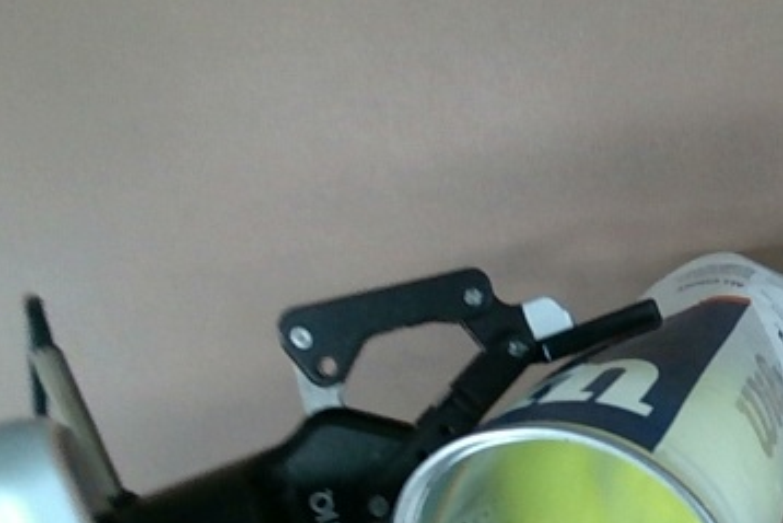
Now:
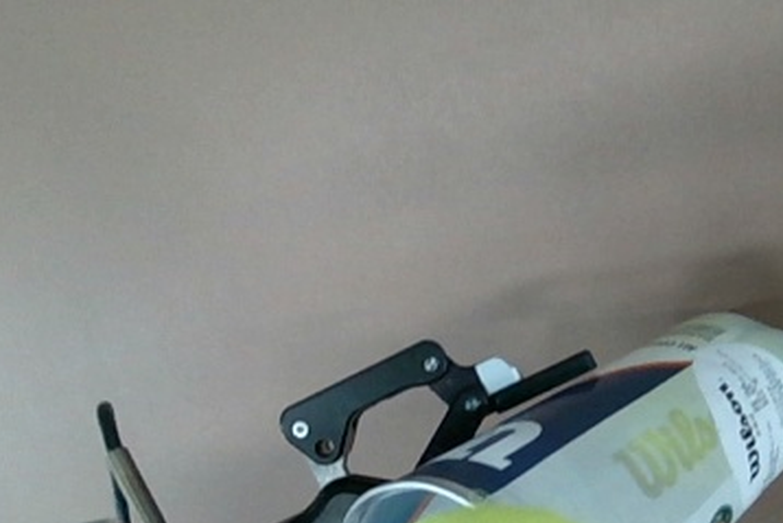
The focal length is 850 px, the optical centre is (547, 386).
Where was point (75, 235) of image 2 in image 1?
[3, 135]
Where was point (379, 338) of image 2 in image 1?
[348, 282]
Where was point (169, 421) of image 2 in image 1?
[92, 356]
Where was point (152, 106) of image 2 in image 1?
out of view
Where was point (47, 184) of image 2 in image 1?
out of view
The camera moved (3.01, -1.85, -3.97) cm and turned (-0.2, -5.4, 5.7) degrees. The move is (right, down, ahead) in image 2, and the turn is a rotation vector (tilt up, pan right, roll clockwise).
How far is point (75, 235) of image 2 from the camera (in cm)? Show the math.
In image 1: (3, 135)
Lens distortion: small
With the camera's turn undone = (3, 135) rotated by (0.2, 5.4, -5.7) degrees = (89, 194)
Disparity in y = 194 - 235 = -41 px
Pixels from centre = 194 - 386 = -192 px
Depth = (focal length * move down - pixels from centre * move ahead) / disparity = (850 * (-1.85) - (-192) * (-3.97)) / (-41) = (-1572.5 - 762.24) / (-41) = -2334.74 / (-41) = 56.9 cm
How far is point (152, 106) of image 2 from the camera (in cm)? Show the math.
In image 1: out of view, so can't triangulate
Depth: about 49.1 cm
